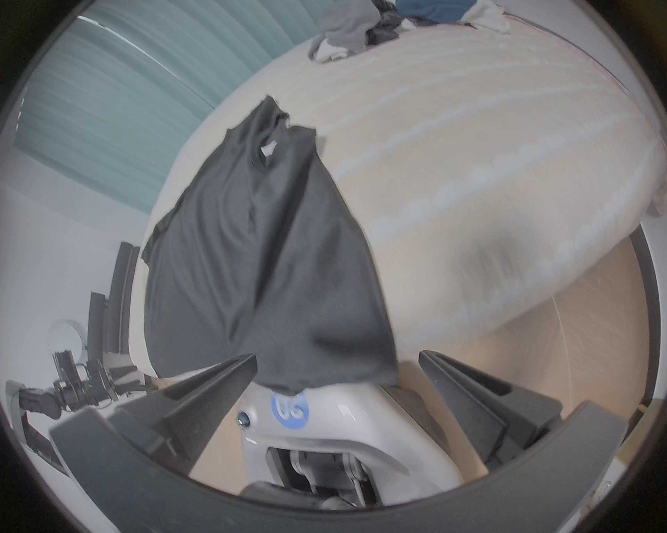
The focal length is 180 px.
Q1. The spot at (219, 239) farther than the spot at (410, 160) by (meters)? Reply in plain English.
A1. Depth-wise, the spot at (219, 239) exceeds the spot at (410, 160) by 0.082 m.

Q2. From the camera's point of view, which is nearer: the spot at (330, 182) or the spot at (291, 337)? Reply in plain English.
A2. Looking at the spot at (330, 182) and the spot at (291, 337), what sits nearer the lens is the spot at (291, 337).

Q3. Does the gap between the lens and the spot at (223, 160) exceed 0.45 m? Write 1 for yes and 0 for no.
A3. 0

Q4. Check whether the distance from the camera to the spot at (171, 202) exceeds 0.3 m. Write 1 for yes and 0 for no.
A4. 1

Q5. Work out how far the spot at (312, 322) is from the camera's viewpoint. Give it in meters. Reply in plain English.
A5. The distance from the camera to the spot at (312, 322) is 0.127 m.

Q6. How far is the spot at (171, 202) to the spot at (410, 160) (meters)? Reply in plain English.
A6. The straight-line distance between the spot at (171, 202) and the spot at (410, 160) is 0.695 m.

